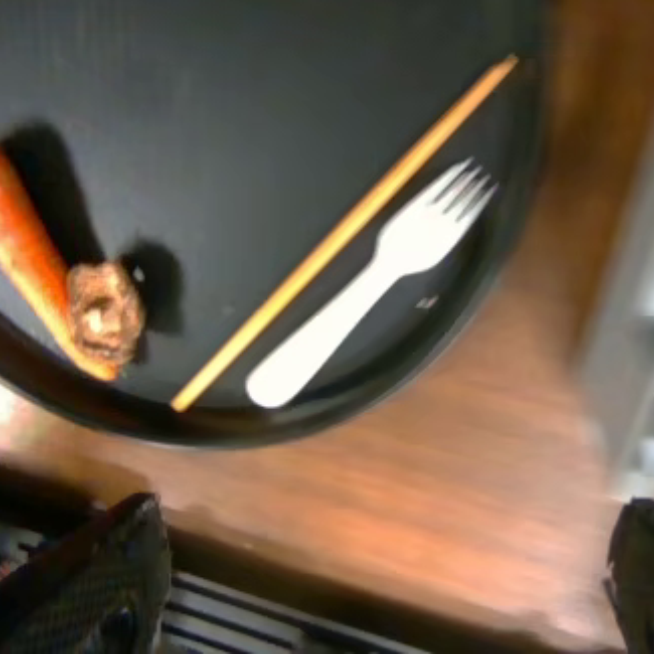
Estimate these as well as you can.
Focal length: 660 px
Measured sideways from the fingers, the position of the white plastic fork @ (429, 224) is 1.5 centimeters right.
Distance from the claw tips to the black tray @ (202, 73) is estimated at 24.6 centimeters.
Along the gripper's pointing direction, the white plastic fork lies ahead of the fingertips by 19.6 centimeters.
